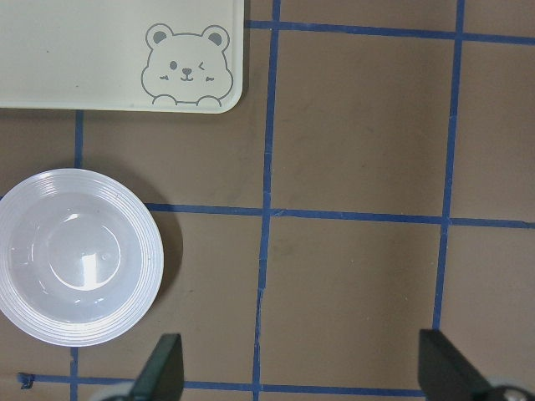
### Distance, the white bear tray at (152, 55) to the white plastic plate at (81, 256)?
approximately 274 millimetres

